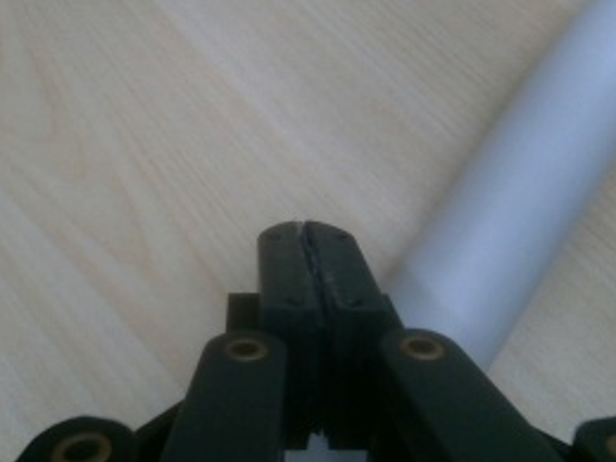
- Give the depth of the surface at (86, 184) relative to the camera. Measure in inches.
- about 5.2in
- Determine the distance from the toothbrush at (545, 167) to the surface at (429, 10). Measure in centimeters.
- about 5.6cm
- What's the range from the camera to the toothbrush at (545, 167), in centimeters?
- about 12.5cm
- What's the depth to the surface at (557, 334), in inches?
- about 4.9in
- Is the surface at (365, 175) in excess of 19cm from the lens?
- no
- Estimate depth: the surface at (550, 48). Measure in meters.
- about 0.143m
